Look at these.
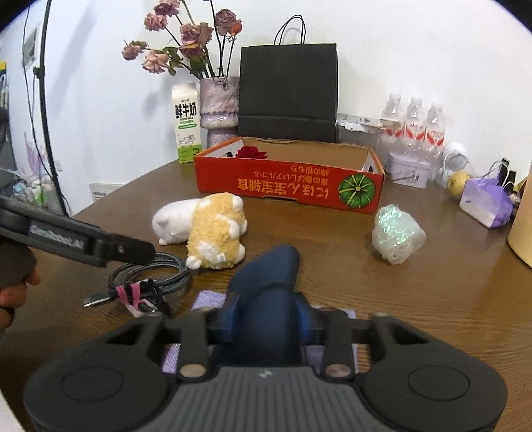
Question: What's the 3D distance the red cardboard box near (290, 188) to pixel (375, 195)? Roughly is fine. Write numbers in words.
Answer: fourteen centimetres

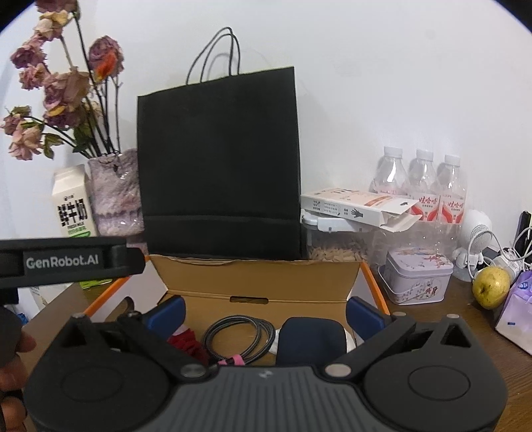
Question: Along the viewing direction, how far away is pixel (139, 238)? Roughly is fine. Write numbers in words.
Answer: forty centimetres

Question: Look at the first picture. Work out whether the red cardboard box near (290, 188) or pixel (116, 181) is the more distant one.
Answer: pixel (116, 181)

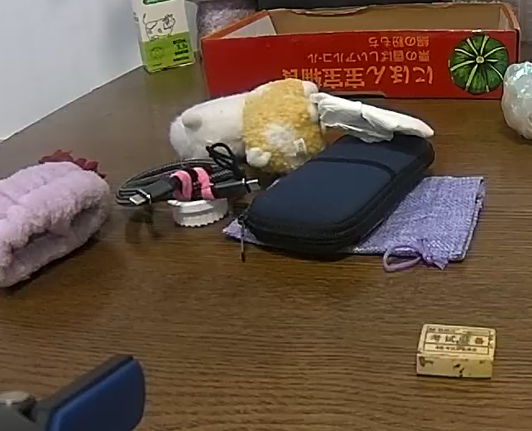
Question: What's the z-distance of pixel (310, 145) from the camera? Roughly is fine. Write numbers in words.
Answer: forty centimetres

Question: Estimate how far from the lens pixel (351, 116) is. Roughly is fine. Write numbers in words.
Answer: thirty-seven centimetres

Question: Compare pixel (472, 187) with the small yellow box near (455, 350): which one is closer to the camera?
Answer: the small yellow box near (455, 350)

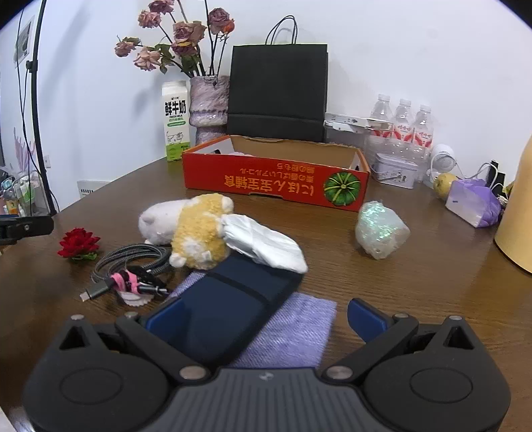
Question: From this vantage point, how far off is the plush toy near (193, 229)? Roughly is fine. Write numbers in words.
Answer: twenty-three centimetres

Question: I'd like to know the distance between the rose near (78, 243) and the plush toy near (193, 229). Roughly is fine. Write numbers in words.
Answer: sixteen centimetres

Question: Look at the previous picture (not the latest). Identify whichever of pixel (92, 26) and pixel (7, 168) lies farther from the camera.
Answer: pixel (92, 26)

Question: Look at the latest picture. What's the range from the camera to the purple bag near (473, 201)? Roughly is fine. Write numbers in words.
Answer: thirty-eight centimetres

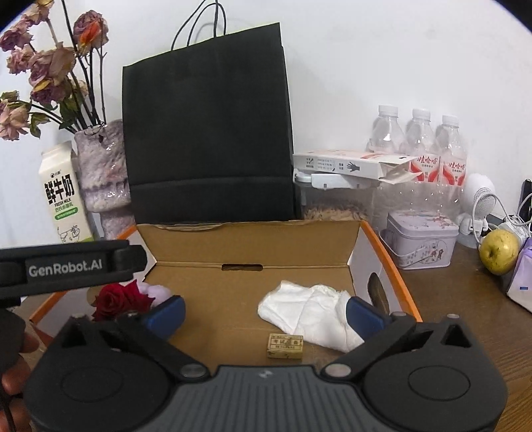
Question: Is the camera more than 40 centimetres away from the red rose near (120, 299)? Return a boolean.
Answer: false

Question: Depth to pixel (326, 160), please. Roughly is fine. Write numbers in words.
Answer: twenty-nine centimetres

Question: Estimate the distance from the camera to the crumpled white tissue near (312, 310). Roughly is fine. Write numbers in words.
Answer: twenty-four centimetres

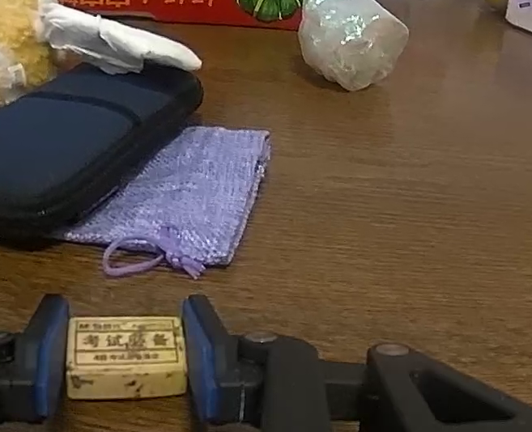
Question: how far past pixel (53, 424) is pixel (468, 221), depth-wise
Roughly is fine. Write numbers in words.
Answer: ten centimetres

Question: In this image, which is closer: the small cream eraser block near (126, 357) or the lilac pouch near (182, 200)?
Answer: the small cream eraser block

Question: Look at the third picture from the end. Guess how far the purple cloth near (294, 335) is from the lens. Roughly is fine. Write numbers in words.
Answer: seventeen centimetres

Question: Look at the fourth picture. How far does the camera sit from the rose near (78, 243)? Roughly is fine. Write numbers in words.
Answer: twenty-four centimetres

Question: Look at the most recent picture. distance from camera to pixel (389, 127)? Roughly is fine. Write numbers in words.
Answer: thirty-two centimetres

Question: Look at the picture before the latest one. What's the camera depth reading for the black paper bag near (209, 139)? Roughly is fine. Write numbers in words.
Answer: twenty-nine centimetres

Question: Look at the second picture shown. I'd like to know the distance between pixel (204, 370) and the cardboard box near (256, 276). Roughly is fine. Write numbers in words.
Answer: twenty-nine centimetres

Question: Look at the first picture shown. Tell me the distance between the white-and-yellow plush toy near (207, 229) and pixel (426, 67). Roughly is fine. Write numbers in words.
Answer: seventy centimetres

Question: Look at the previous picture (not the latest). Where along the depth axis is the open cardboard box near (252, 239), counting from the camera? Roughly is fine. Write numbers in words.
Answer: thirty-two centimetres

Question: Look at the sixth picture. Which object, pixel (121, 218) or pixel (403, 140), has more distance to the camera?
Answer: pixel (403, 140)

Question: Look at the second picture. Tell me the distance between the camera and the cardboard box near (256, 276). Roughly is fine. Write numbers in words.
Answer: thirty-four centimetres

